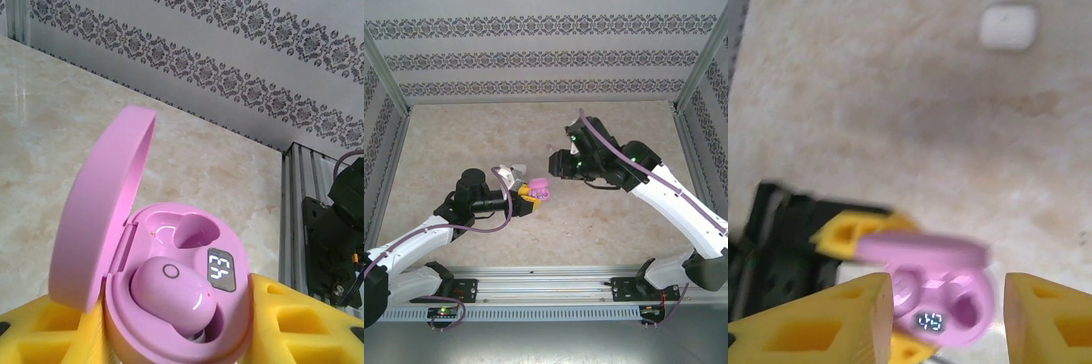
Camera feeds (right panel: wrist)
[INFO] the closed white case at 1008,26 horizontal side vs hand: right
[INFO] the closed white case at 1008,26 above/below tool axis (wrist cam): up: 0.5 cm
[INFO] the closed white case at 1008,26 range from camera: 40.0 cm
